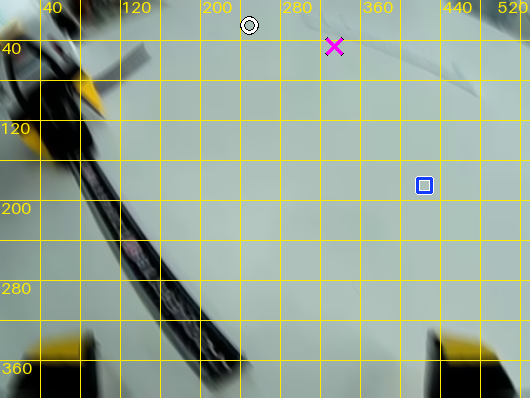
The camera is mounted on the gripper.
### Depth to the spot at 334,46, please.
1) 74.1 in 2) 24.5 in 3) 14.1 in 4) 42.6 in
3) 14.1 in

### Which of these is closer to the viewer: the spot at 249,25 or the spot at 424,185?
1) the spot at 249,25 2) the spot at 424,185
2) the spot at 424,185

